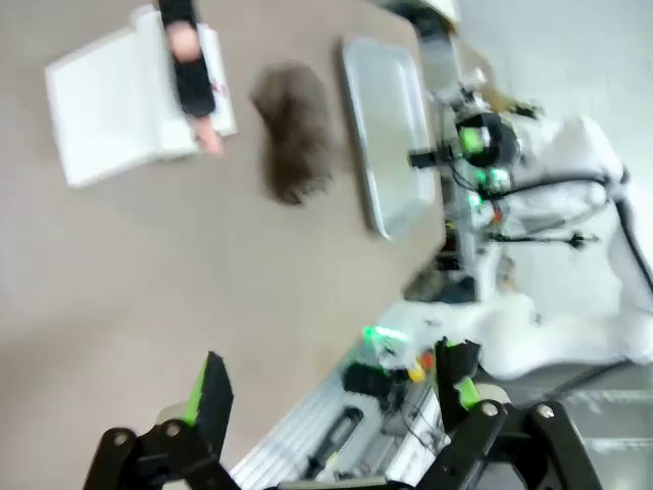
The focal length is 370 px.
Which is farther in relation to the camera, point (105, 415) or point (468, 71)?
point (468, 71)

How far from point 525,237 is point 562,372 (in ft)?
7.147

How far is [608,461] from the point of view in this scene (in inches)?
84.58

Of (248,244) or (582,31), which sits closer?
(248,244)

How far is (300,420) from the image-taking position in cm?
71.5

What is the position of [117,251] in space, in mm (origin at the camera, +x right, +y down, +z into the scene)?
(-184, -11, 278)

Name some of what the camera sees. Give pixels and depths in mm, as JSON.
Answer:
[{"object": "stand", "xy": [111, 107], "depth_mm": 220}, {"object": "cloth", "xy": [294, 133], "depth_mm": 436}, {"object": "tray", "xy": [387, 123], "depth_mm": 691}]

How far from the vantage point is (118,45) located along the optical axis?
205 millimetres

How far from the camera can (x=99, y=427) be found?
0.255 meters

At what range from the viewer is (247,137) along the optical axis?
1.301ft

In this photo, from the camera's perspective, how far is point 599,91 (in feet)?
8.715

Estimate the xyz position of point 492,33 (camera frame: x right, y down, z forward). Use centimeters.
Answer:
(162.1, -235.9, 301.6)

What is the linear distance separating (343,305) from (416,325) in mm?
374

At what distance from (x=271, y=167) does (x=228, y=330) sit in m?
0.199

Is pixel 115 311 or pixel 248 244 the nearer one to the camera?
pixel 115 311

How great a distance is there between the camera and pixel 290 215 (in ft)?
1.524

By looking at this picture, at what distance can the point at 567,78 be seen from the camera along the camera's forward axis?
279.5cm

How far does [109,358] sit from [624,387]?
14.315 feet
